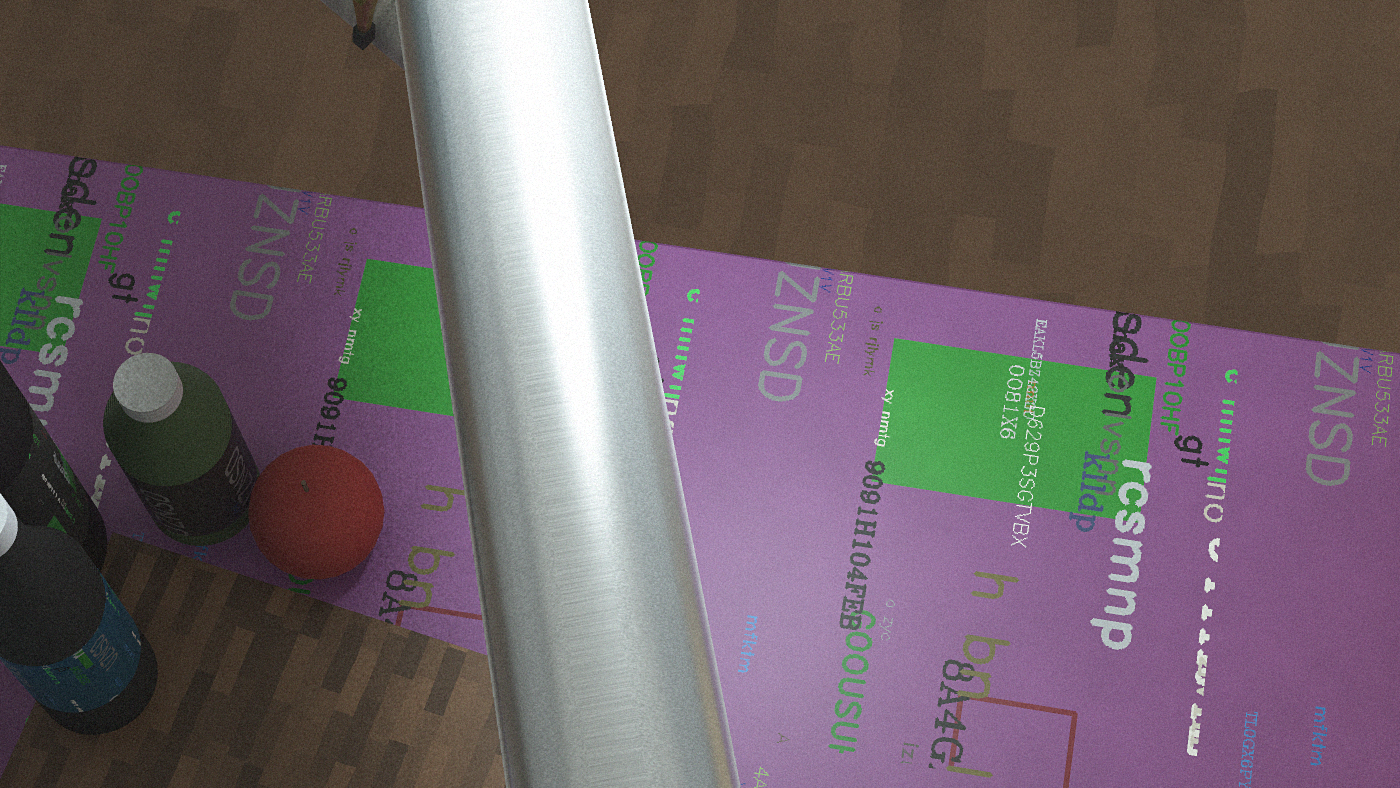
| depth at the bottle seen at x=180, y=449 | 1.26 meters |
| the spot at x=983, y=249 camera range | 2.22 meters |
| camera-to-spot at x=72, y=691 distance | 1.25 meters |
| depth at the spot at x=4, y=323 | 1.41 meters |
